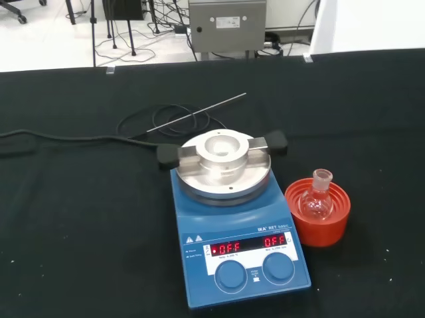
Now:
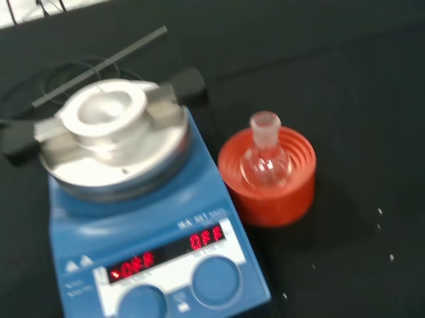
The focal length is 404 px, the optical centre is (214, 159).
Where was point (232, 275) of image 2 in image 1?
[288, 266]
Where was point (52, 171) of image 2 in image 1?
[182, 178]
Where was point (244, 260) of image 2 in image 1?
[297, 259]
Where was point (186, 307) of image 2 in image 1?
[257, 279]
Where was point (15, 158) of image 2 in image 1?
[164, 166]
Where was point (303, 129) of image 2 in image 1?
[342, 186]
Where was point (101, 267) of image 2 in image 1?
[208, 245]
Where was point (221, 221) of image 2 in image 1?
[285, 232]
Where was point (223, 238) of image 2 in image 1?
[285, 243]
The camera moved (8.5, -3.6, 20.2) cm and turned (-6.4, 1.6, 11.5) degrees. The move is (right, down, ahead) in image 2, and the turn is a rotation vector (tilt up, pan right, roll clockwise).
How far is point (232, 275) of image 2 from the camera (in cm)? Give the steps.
In image 1: (288, 266)
Lens distortion: small
Without the rotation = (288, 266) rotated by (6.4, -1.6, -11.5) degrees = (290, 204)
Parallax in y = 204 - 275 = -71 px
Pixels from centre = 204 - 159 = 45 px
Depth = (focal length × move down - pixels from centre × move ahead) / parallax = (404 × (-3.6) - 45 × 20.2) / (-71) = (-1454.4 - 909) / (-71) = -2363.4 / (-71) = 33.3 cm
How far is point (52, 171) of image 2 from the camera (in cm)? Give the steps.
In image 1: (182, 178)
Lens distortion: small
Without the rotation = (182, 178) rotated by (6.4, -1.6, -11.5) degrees = (171, 140)
Parallax in x = 171 - 52 = 119 px
Pixels from centre = 171 - 214 = -43 px
Depth = (focal length × move right - pixels from centre × move ahead) / parallax = (404 × 8.5 - (-43) × 20.2) / 119 = (3434 - (-868.6)) / 119 = 4302.6 / 119 = 36.2 cm
